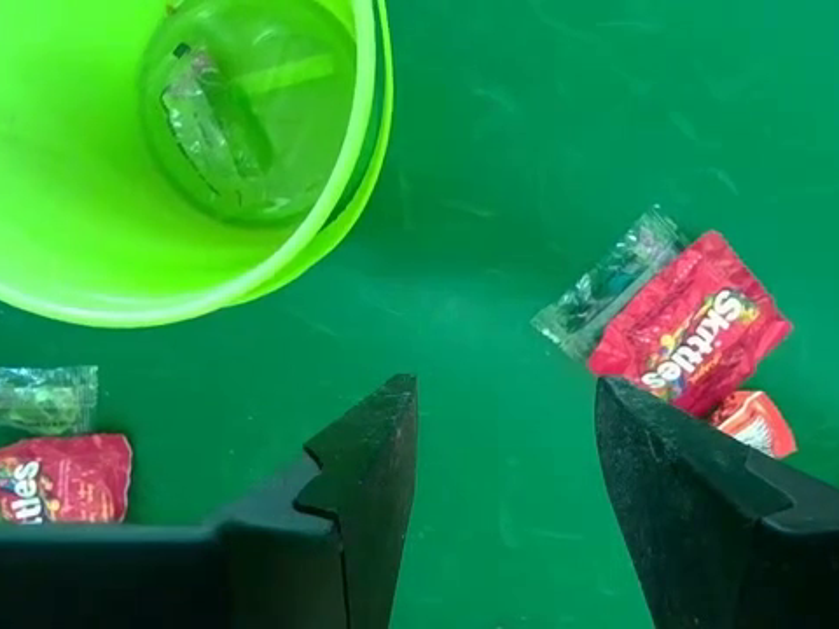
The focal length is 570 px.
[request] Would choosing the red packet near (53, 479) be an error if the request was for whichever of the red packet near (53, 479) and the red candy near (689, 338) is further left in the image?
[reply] no
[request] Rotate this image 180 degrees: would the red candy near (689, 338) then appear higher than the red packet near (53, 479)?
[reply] no
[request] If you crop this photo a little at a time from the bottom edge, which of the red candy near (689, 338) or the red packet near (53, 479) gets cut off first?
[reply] the red packet
